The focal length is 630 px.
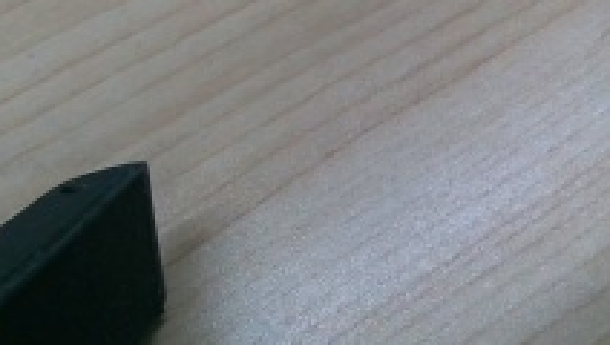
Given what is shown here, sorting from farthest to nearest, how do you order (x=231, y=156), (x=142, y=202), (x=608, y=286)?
(x=231, y=156), (x=608, y=286), (x=142, y=202)

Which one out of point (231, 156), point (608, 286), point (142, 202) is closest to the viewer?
point (142, 202)

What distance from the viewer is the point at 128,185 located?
0.083m

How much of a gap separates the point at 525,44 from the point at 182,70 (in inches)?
2.99

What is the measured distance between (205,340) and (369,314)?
29 millimetres

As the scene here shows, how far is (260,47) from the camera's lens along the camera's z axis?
141 millimetres

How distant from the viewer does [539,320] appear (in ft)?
0.357

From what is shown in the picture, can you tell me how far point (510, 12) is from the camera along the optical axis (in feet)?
0.452

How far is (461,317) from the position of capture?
11.1 cm

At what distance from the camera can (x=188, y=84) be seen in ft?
0.456

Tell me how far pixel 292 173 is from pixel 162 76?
0.038m

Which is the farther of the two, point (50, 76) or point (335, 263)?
point (50, 76)

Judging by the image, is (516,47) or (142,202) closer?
(142,202)

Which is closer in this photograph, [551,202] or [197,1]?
[551,202]

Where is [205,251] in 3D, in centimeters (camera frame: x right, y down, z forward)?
(-1.8, 1.5, 12.3)

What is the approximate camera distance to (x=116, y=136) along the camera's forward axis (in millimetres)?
135

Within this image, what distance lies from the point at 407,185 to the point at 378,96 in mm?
22

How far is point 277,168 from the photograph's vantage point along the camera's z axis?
12.8 cm

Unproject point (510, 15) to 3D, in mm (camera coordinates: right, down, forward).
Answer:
(47, -36, 138)

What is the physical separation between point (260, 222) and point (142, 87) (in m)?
0.042

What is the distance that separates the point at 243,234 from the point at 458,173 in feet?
0.144

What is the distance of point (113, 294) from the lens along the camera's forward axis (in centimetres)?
8.1

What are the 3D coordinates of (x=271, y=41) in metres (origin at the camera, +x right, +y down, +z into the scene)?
(-0.007, -0.029, 0.142)
